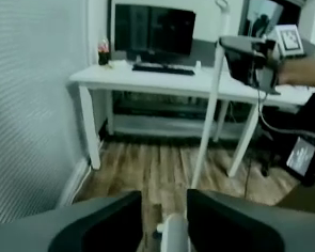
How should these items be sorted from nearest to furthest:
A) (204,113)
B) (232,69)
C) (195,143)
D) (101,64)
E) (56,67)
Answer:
(232,69) < (56,67) < (101,64) < (195,143) < (204,113)

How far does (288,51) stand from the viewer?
266 mm

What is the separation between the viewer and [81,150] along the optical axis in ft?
3.982

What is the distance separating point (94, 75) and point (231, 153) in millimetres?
1449

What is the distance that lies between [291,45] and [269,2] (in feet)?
5.955

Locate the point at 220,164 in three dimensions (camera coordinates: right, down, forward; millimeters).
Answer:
(589, 362, 1430)

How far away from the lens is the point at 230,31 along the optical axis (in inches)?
53.11

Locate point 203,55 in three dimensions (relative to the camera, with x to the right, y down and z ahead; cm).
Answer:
(39.8, -61.9, 128.7)

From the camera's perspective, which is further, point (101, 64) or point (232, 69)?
point (101, 64)

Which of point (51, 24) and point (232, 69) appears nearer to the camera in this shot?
point (232, 69)

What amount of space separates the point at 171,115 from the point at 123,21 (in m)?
1.190

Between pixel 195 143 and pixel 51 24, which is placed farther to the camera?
pixel 195 143

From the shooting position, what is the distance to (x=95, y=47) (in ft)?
3.870

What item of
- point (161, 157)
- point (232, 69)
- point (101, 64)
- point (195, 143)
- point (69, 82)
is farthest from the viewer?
point (195, 143)

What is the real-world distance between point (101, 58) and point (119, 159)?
0.838 m

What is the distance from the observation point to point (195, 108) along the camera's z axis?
7.209 ft

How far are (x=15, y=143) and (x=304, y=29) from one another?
8.680ft

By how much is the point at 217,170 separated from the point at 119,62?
1.251 m

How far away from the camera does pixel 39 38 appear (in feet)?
1.915

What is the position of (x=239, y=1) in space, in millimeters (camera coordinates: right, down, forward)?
(790, -1202, 1190)

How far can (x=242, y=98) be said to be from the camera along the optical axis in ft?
2.942

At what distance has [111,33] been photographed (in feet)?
4.648

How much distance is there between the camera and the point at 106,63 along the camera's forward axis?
1118mm
